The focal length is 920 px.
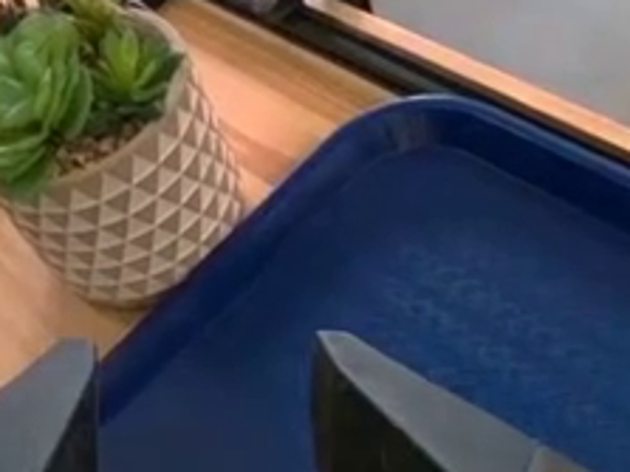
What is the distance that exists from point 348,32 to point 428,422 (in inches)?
21.69

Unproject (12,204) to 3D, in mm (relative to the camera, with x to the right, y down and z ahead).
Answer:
(-156, -16, 454)

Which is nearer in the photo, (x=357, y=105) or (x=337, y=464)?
(x=337, y=464)

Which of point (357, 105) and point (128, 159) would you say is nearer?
point (128, 159)

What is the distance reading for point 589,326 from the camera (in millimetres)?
475

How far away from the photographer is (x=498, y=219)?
0.52 m

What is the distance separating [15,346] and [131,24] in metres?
0.21

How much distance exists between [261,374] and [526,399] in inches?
5.16

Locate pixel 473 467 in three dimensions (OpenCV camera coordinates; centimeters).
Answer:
(1.2, 1.8, 7.7)

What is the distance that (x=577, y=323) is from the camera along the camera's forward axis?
0.48m

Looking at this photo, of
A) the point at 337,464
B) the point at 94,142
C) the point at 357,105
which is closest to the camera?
the point at 337,464

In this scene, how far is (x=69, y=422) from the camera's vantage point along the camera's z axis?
7.8 cm

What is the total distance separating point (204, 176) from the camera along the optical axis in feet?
1.62

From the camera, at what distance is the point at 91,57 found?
0.46 m

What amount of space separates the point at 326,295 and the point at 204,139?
0.11m

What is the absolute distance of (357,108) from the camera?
1.931 ft

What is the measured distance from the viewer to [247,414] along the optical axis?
485 millimetres

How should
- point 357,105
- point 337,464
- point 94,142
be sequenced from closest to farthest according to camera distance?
point 337,464 → point 94,142 → point 357,105

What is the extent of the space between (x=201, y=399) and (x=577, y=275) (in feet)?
0.66

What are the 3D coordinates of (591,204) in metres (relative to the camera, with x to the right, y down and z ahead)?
(0.137, -0.016, 0.506)

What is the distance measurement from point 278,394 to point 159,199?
0.392 ft

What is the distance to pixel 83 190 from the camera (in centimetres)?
44.3
